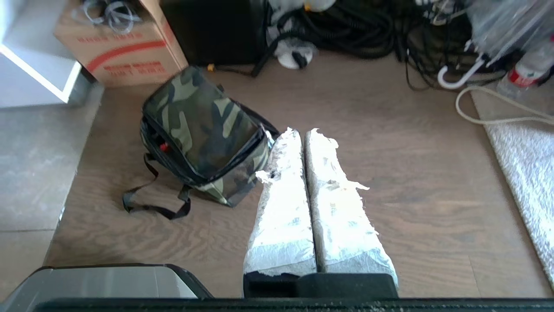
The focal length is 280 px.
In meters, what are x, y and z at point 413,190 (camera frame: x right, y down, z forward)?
(0.344, 0.084, 0.709)

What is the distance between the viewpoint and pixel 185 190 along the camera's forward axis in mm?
641

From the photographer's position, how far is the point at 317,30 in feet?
3.030

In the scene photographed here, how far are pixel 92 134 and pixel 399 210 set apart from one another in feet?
3.100

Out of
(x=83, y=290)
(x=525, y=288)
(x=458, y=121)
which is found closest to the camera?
(x=83, y=290)

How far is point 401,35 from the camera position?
3.012 ft

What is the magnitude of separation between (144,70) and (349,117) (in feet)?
2.184

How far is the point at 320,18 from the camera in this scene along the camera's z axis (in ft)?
3.087

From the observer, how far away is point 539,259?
62.7 centimetres

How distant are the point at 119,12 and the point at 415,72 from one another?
0.878 m

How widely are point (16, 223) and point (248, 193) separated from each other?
2.171 ft

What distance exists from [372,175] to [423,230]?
0.177 metres

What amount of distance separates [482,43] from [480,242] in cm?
48.6

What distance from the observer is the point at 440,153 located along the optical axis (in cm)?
74.6

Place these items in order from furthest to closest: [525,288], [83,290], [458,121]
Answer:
[458,121], [525,288], [83,290]

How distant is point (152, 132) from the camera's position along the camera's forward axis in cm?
70.6

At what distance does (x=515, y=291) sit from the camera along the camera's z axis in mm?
598

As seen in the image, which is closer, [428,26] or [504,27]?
[504,27]

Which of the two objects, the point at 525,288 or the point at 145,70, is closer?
the point at 525,288

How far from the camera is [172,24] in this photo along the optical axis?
2.684ft

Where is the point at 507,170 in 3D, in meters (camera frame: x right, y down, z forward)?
(0.584, 0.034, 0.708)

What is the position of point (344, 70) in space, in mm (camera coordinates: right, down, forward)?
(215, -280, 908)

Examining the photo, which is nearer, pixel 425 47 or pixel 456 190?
pixel 456 190
